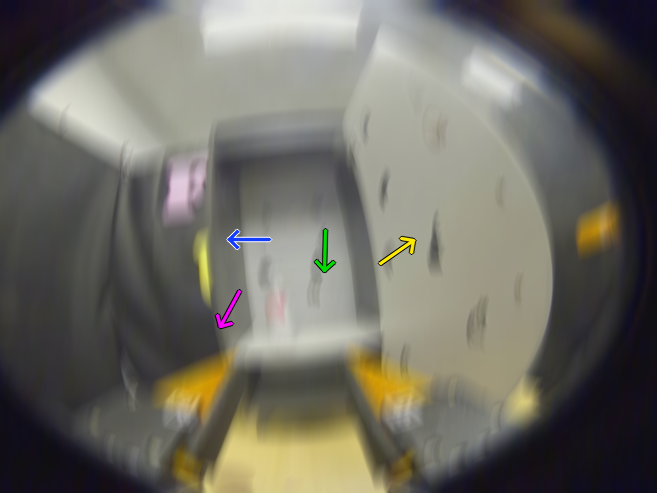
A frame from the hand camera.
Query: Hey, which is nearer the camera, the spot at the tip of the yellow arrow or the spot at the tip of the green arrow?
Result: the spot at the tip of the yellow arrow
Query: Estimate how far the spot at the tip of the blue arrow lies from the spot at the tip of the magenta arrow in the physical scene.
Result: 11.0 inches
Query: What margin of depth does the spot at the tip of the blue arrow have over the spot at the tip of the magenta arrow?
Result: 6.3 inches
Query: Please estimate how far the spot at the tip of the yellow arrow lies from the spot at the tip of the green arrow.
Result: 18.5 inches
